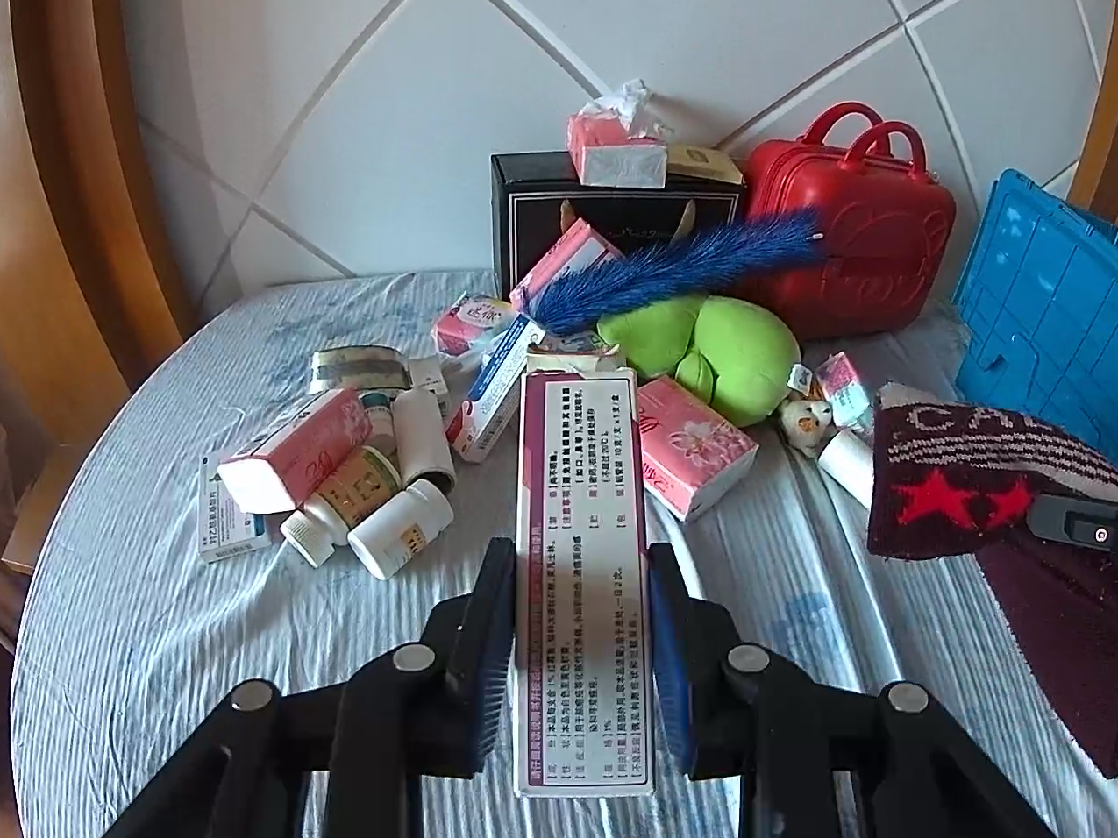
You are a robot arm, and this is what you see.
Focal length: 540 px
depth of the black box located at column 534, row 184
I need it in m.
Answer:
Maybe 0.510 meters.
At what distance from the camera does the green plush located at column 729, row 351 appear? I need it in m.
Answer:
The camera is 0.494 meters from the green plush located at column 729, row 351.
From end to end, how long is the green plush located at column 729, row 351? I need it in m.
Answer:
0.161 meters, roughly.
what's the real distance the green plush located at column 729, row 351 to the black box located at column 534, row 184
I need it in m.
Answer:
Straight line: 0.256 meters.
